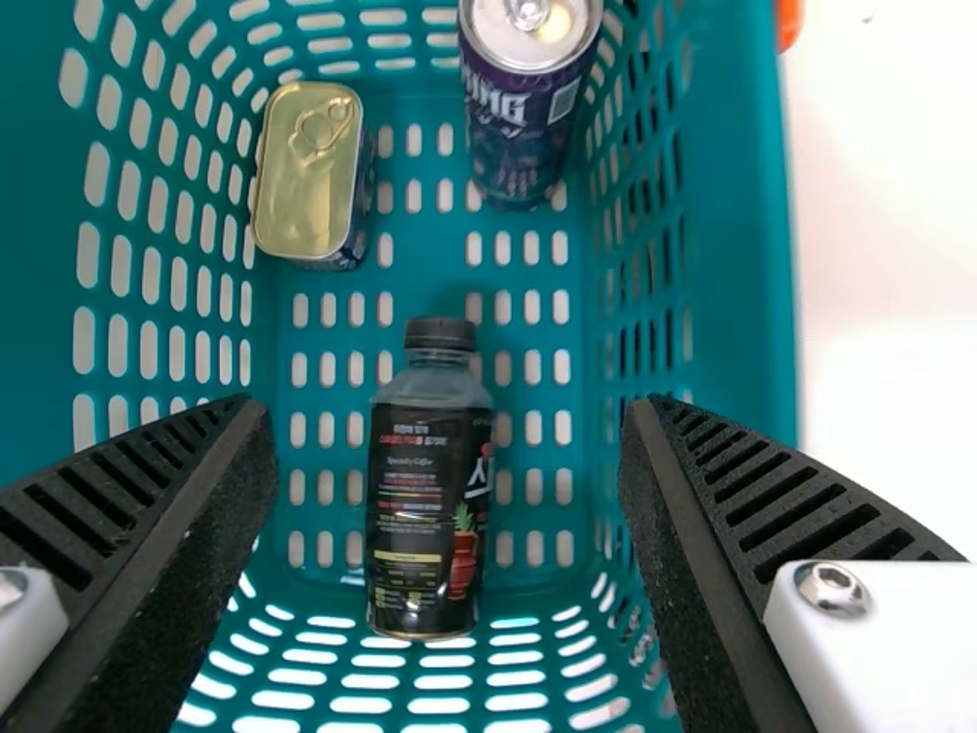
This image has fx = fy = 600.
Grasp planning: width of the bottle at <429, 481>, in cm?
6.3 centimeters
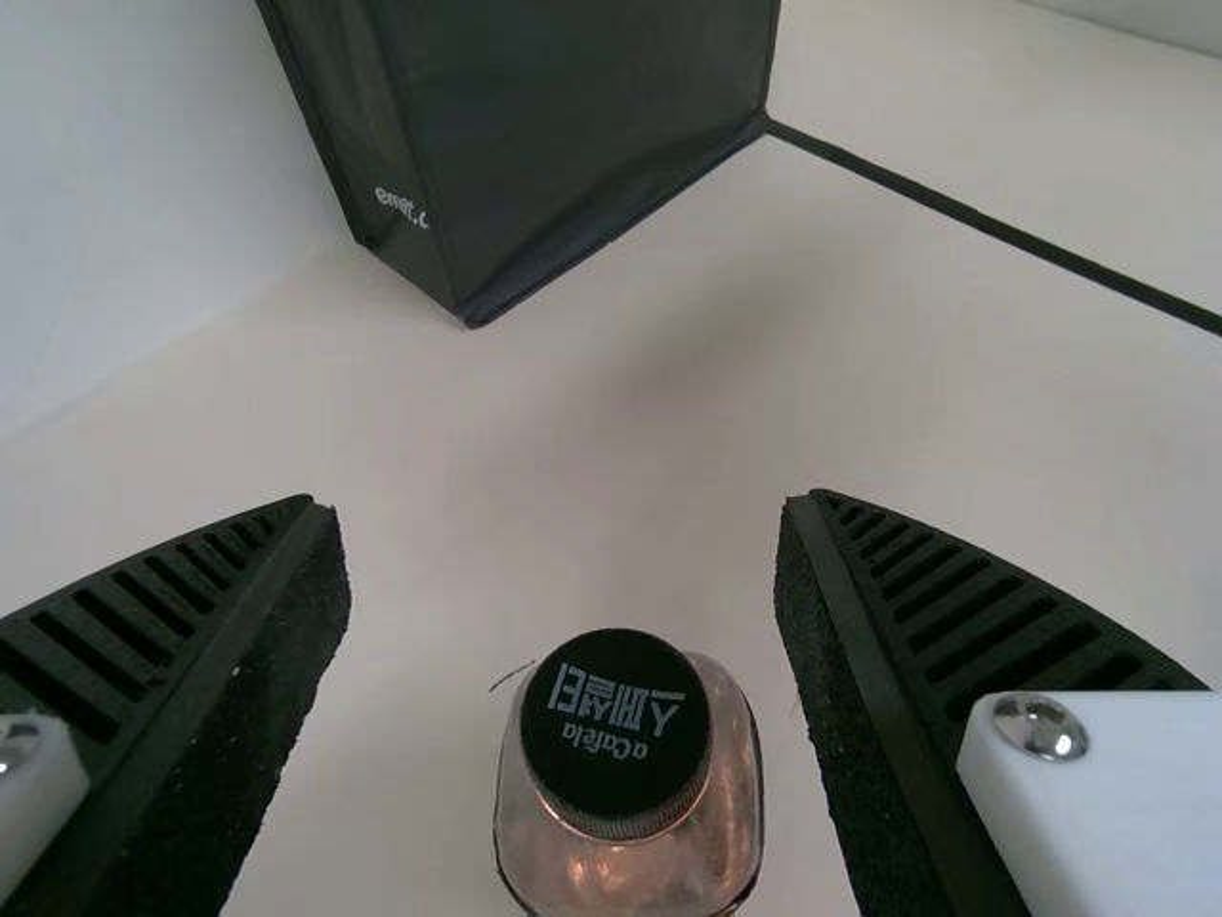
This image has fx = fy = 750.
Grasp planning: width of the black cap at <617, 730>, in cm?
3.7 centimeters
